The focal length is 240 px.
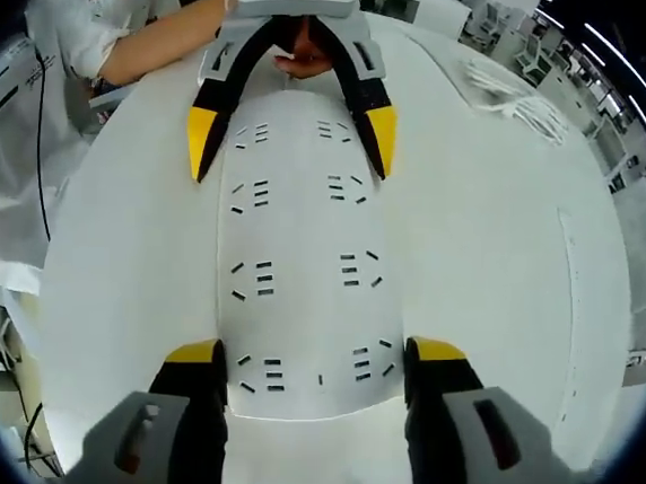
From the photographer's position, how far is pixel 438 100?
211mm

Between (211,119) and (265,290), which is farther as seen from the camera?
(211,119)

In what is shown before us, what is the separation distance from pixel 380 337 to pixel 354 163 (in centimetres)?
10.1

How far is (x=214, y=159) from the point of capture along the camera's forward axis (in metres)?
0.153

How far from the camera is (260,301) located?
0.103 m

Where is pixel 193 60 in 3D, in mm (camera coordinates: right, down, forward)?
(-169, -242, 210)

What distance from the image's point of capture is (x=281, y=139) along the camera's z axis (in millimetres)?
135

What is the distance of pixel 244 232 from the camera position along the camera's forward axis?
0.117 m

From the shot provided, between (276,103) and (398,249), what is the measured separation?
0.433 ft

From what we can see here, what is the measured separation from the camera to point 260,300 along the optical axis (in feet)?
0.339

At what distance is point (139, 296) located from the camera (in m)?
0.121

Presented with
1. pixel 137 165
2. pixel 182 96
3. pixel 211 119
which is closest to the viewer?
pixel 211 119

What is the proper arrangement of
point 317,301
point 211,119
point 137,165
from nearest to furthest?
1. point 317,301
2. point 211,119
3. point 137,165

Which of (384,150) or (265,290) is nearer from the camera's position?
(265,290)

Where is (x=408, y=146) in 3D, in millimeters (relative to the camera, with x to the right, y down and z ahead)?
(72, -80, 179)

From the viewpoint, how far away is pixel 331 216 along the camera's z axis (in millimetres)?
120

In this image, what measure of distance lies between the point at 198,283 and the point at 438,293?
0.153 meters

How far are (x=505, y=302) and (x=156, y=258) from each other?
0.259 m

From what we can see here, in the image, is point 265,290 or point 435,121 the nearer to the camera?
point 265,290

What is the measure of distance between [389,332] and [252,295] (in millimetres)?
67

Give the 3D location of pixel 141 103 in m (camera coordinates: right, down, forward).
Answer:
(-0.209, -0.162, 0.180)

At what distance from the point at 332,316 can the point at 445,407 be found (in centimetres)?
6.2

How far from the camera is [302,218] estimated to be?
117 mm
